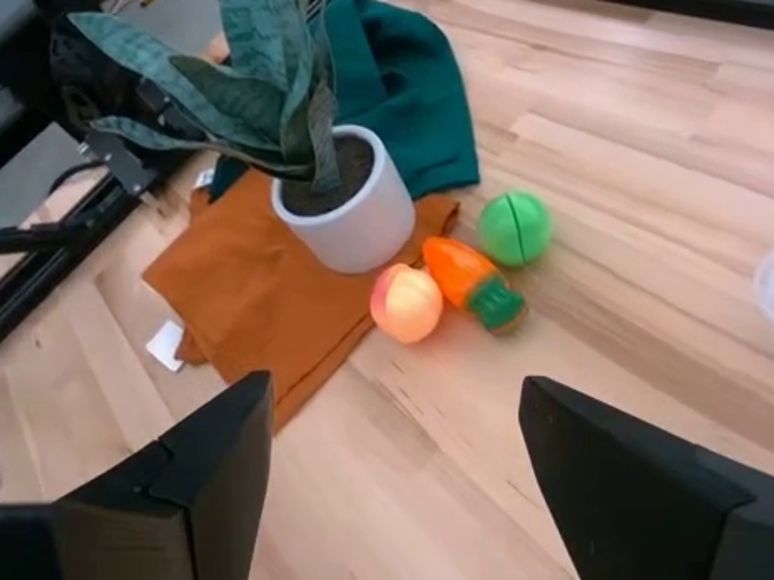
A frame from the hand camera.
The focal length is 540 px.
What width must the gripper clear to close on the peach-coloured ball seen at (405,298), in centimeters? About 5.1 cm, judging by the image.
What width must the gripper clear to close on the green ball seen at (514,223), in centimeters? About 4.7 cm, judging by the image.
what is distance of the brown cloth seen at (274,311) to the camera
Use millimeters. Roughly 459 mm.
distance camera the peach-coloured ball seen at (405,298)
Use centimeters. Close to 36.5 cm.
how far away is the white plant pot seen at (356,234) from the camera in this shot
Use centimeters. Around 40.6 cm.
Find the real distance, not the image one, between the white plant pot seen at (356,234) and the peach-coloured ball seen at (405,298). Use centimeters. They're about 7.0 cm apart.
